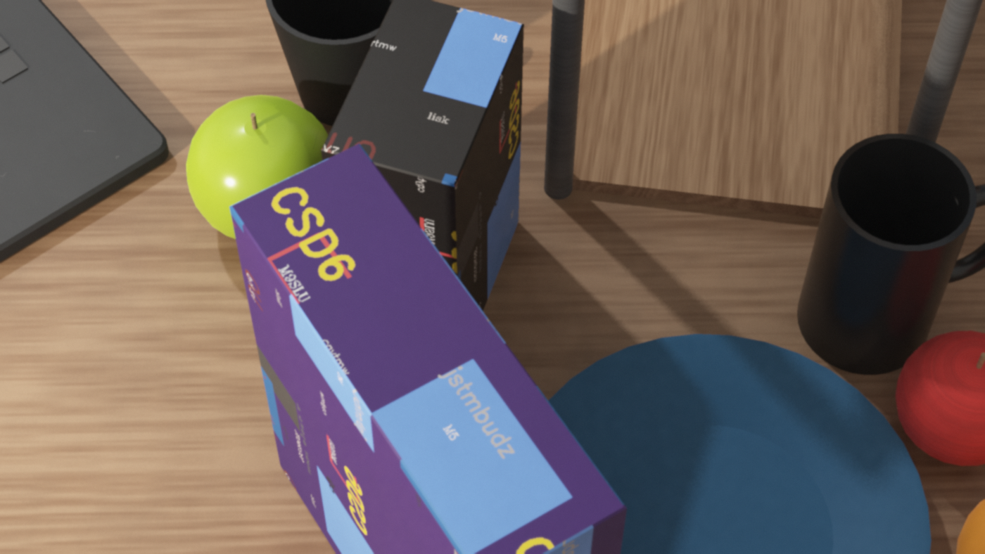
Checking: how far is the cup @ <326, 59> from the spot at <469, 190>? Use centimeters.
15.6 centimeters.
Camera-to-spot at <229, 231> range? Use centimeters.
92.8 centimeters.
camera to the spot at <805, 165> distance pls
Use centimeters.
97.6 centimeters.
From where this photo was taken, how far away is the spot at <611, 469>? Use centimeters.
88.5 centimeters.
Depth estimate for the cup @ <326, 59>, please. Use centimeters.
94.0 centimeters.
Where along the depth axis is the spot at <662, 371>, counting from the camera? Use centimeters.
90.3 centimeters.
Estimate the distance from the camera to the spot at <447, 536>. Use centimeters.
64.2 centimeters.
